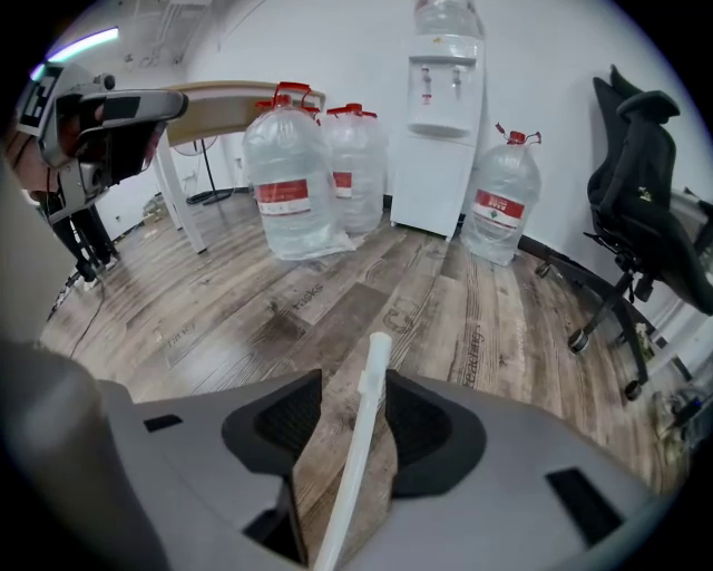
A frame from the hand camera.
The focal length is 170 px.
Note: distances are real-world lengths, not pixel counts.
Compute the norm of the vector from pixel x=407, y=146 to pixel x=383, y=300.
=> distance from pixel x=407, y=146 to pixel x=383, y=300 is roughly 0.603m
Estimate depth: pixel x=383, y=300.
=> The depth at pixel x=383, y=300 is 0.405m.
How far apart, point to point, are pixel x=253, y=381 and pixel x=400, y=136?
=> From pixel x=253, y=381 to pixel x=400, y=136 it is 0.874m.
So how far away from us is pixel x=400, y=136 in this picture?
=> In this image, the depth of pixel x=400, y=136 is roughly 0.508m.
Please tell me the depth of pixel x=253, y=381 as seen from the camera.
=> The depth at pixel x=253, y=381 is 0.253m.
